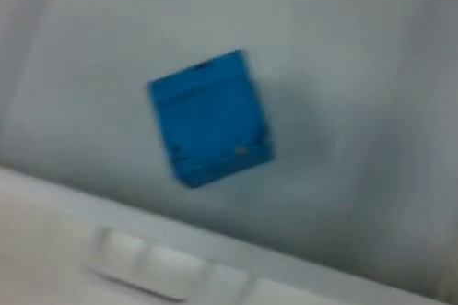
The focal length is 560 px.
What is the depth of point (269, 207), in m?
0.327
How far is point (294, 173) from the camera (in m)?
0.332
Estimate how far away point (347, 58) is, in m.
0.349
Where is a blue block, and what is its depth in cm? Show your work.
Position in the image: (215, 133)
Endpoints: (192, 67), (229, 174)
Size in pixels = sqrt((229 - 192)**2 + (174 - 67)**2) = 113 px
Real size ~ 6.1 cm
Depth = focal length * real size / size in pixels = 560 * 6.1 / 113 = 30.2 cm
